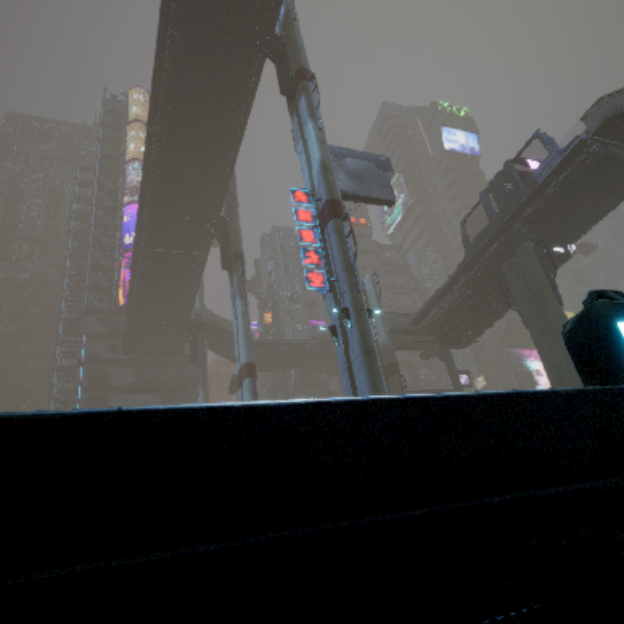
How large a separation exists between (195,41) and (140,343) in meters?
34.6

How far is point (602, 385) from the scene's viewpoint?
2062 mm

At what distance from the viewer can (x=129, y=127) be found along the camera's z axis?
246 feet

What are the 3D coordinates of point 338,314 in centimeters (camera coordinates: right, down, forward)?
(113, 6, 2018)

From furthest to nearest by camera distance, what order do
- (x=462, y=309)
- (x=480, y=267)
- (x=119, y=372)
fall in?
(x=119, y=372), (x=462, y=309), (x=480, y=267)

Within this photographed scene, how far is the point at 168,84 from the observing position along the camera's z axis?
30.5 m

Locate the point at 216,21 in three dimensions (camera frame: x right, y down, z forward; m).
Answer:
(-4.96, -15.49, 27.54)

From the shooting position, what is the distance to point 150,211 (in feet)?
129

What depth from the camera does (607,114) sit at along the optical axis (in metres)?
21.9

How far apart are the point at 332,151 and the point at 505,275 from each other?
36.0 feet

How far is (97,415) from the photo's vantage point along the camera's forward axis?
1298 mm

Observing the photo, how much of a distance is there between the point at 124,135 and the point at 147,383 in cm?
3434

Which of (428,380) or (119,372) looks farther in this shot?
(428,380)

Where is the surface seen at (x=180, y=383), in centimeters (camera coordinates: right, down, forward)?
(-1395, 770, 5897)

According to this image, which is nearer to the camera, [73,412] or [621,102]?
[73,412]

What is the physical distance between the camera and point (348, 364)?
19.1 meters

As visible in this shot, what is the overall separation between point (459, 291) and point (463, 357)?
44.0m

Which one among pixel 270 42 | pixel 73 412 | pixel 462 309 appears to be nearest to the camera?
pixel 73 412

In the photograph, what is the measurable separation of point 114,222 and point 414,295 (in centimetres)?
4088

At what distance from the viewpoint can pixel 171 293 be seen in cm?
4901

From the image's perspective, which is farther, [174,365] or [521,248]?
[174,365]

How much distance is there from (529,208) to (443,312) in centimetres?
1003

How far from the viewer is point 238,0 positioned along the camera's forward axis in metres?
26.7
